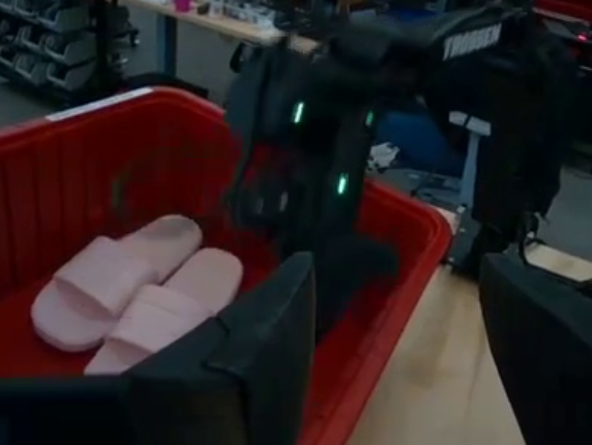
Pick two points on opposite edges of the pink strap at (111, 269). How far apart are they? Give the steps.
True span ≈ 6.6 cm
Endpoints: (91, 300), (124, 250)
Span in pixels = √((124 − 91)² + (300 − 250)²) = 60 px
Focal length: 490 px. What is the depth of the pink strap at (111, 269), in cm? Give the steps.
Depth = focal length × true span / span in pixels = 490 × 6.6 / 60 = 53.9 cm
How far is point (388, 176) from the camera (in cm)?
221.5
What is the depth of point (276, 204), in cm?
37.8
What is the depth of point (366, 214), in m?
0.617
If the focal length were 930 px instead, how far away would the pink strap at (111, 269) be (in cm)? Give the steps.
Depth = focal length × true span / span in pixels = 930 × 6.6 / 60 = 102.3 cm
